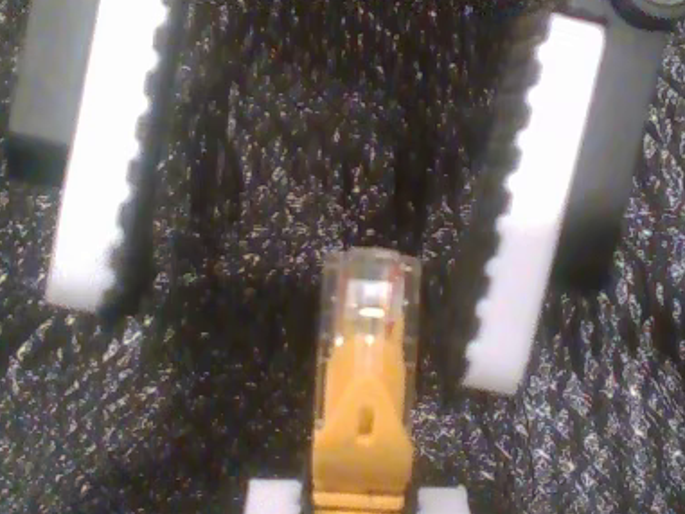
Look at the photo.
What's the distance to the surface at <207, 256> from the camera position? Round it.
37 centimeters, roughly.

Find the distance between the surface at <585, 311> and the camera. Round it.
It's about 37 centimeters away.

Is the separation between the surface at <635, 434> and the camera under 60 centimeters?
Yes.

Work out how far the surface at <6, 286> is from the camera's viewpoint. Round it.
I'd say 37 centimeters.

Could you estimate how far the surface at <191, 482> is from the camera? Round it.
35 centimeters.

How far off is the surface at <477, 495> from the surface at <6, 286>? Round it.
Just about 17 centimeters.

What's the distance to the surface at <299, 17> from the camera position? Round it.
It's 40 centimeters away.

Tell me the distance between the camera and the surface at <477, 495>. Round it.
35 centimeters from the camera.

